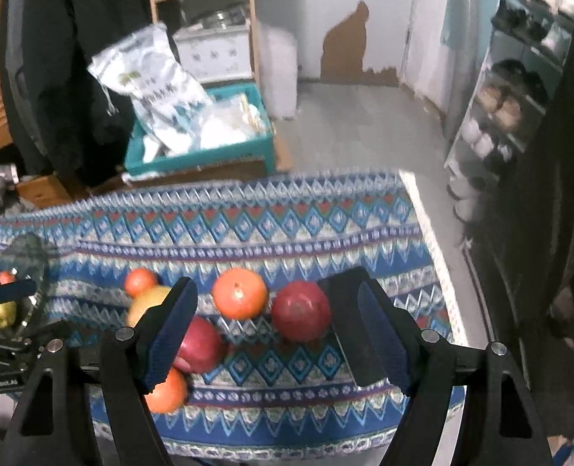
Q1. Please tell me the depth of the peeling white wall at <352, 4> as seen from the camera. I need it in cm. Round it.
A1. Around 104 cm.

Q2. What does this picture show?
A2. A black two-fingered gripper is held over several round fruits and a flat black object on a patterned blue cloth, with a teal basket and a shoe rack in the background.

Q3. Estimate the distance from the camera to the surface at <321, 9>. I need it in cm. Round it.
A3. Around 107 cm.

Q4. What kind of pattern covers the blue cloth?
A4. rows of small repeating motifs

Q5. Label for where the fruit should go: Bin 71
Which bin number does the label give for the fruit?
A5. 71

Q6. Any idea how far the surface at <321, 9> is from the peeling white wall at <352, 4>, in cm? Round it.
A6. Around 19 cm.

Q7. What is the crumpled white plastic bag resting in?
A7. a teal basket

